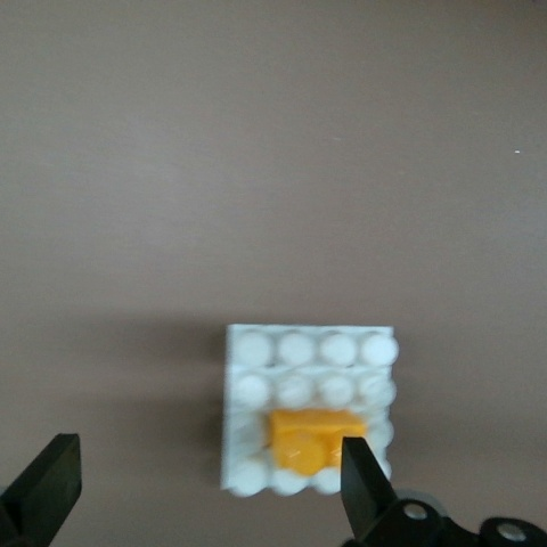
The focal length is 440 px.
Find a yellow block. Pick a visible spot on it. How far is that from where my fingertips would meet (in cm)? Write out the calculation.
Where the fingertips would meet: pixel (212, 445), depth ≈ 16.4 cm
Yellow block: pixel (307, 438), depth ≈ 29.9 cm
Ahead = object depth - fingertip depth = 29.9 - 16.4 = 13.5 cm
Right of the fingertips ≈ 5.6 cm
Down from the fingertips ≈ 4.6 cm
Total distance = sqrt(ahead^2 + right^2 + down^2) = sqrt(13.5^2 + 5.6^2 + 4.6^2) = 15.3 cm
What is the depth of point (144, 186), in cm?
32.2
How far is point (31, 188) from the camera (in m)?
0.31
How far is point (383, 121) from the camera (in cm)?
34.0
